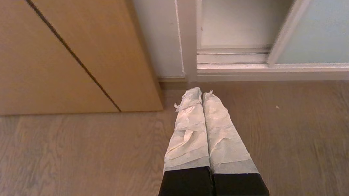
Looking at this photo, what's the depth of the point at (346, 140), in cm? approx. 67.4cm
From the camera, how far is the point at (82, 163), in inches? approx. 29.1in
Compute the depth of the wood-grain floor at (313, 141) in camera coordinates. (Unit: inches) approx. 26.9in
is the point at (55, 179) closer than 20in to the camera no
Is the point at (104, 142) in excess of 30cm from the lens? yes
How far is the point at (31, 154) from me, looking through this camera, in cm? approx. 77.4cm
